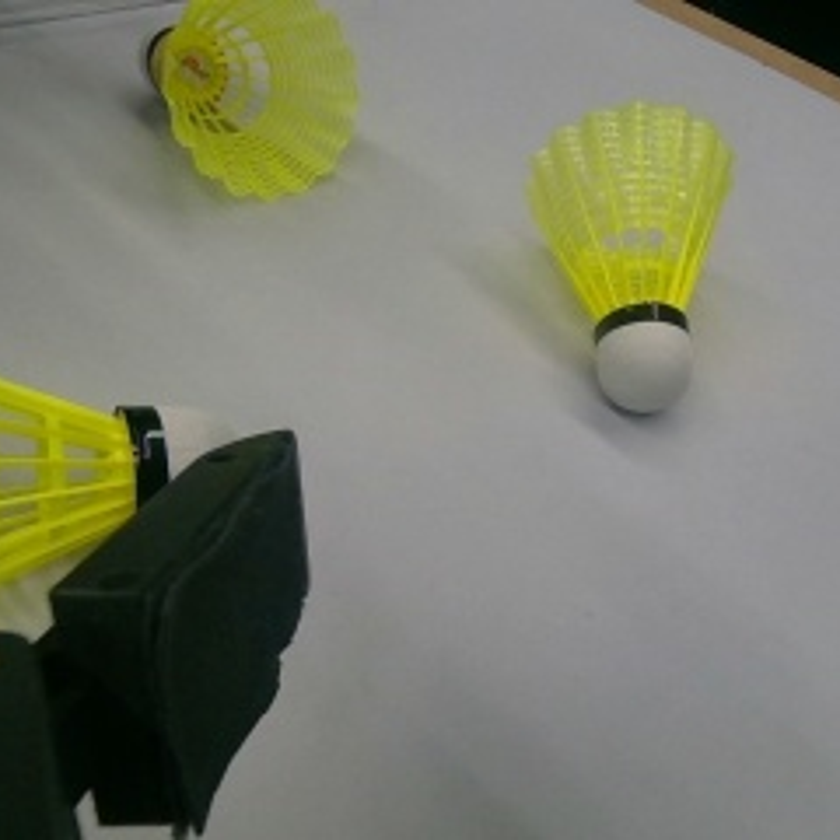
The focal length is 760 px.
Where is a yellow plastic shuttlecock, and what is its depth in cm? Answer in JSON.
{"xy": [631, 166], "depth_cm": 21.1}
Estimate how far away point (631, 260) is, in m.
0.21
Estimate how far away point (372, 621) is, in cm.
15.8
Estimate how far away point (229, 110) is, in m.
0.25
